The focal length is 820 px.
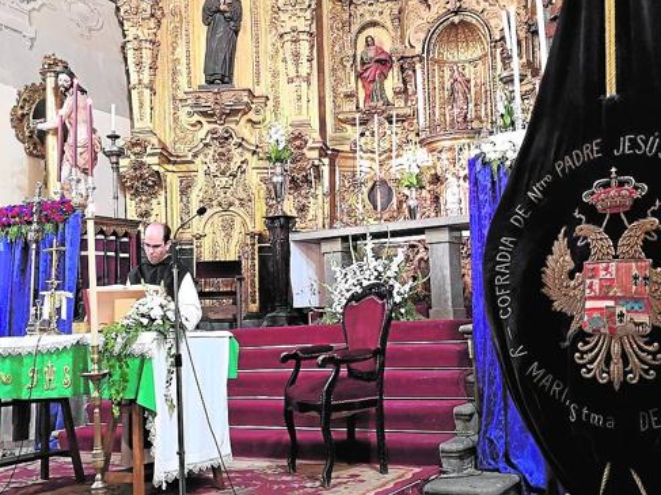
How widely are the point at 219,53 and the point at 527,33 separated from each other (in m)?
3.98

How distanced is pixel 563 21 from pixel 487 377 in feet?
10.1

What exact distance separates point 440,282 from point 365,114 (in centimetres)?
365

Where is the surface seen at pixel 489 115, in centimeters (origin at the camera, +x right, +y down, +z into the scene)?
(199, -165, 1041)

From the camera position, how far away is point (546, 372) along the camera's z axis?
6.16ft

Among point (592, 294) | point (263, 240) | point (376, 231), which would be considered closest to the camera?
point (592, 294)

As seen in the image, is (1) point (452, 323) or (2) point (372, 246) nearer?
(1) point (452, 323)

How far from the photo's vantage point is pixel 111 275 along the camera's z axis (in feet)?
26.7

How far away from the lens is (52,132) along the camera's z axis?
359 inches

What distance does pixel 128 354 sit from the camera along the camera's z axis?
167 inches

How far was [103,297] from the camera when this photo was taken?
15.0 feet

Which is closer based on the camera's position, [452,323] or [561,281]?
[561,281]

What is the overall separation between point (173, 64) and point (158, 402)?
25.7 ft

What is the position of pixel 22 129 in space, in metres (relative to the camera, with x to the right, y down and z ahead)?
(-3.53, -1.35, 9.33)

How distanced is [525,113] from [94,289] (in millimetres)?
3671

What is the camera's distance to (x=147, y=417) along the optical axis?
4.58 metres

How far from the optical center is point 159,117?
11089mm

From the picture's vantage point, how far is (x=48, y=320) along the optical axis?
4.86 meters

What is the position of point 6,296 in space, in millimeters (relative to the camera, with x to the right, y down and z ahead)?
(-2925, 441, 7344)

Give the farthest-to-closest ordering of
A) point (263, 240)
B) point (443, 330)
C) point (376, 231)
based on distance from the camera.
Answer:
point (263, 240) > point (376, 231) > point (443, 330)

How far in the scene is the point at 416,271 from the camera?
32.5 feet

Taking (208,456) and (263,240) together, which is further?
(263,240)

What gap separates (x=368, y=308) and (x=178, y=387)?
216cm
